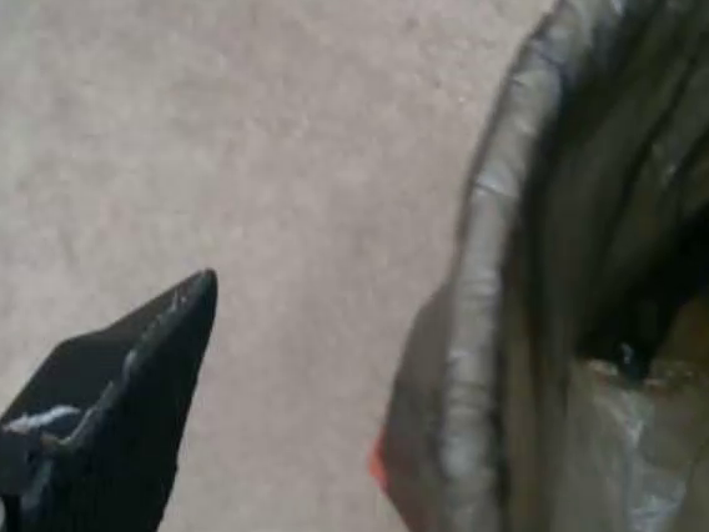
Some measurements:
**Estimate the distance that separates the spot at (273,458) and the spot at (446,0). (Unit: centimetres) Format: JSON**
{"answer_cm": 29.4}

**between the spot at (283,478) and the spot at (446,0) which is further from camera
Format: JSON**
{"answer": "spot at (446,0)"}

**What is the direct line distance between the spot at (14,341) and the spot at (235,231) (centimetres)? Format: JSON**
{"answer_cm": 14.3}

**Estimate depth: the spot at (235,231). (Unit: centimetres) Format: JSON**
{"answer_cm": 41.4}

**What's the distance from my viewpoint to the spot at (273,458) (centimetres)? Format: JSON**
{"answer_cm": 37.9}

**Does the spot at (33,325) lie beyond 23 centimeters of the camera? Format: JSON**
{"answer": true}

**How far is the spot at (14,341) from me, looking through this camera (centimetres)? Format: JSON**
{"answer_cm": 39.4}

